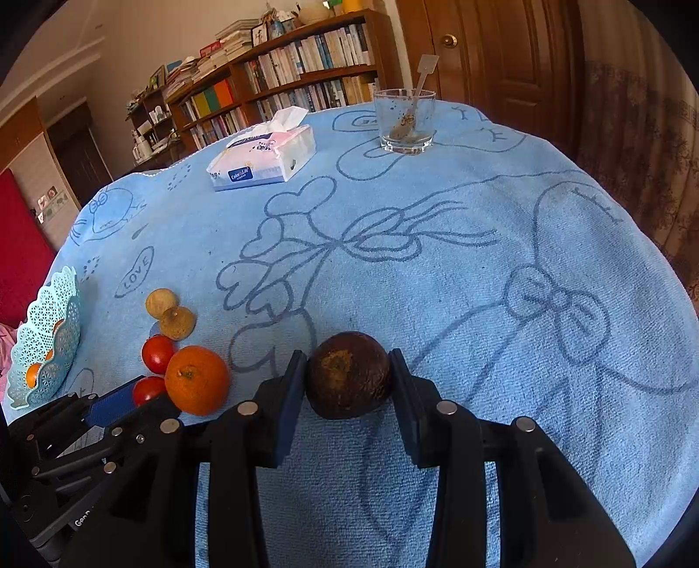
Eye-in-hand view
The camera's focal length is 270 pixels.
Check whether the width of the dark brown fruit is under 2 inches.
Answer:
yes
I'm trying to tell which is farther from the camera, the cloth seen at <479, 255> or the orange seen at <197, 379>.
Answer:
cloth
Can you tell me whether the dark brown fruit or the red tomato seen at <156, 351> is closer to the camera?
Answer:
dark brown fruit
